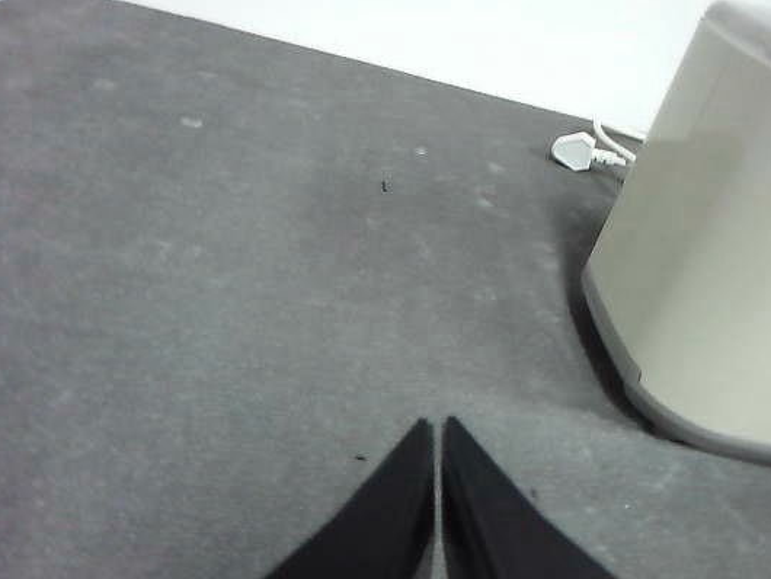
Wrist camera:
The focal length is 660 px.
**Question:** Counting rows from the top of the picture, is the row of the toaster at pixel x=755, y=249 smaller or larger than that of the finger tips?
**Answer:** smaller

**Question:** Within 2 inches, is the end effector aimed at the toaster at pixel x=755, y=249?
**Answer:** no

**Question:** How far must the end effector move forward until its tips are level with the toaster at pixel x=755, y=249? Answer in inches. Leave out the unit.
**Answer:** 5.8

